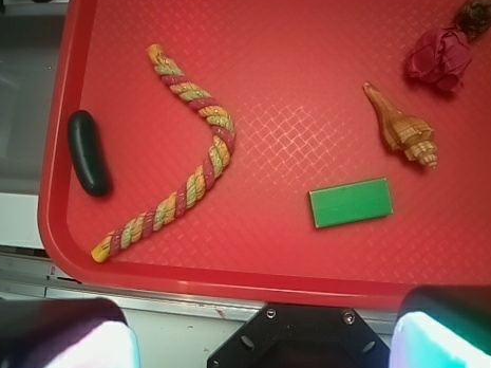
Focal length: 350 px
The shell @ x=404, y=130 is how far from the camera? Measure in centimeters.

It's 26.0 cm away.

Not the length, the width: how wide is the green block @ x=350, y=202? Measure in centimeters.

Somewhere near 2.9 cm.

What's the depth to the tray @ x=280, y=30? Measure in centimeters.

I'd estimate 29.4 cm.

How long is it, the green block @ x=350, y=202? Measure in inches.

I make the green block @ x=350, y=202 about 2.4 in.

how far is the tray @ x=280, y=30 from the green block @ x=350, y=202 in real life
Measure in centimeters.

I get 15.7 cm.

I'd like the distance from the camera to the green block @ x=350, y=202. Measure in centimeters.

Roughly 26.8 cm.

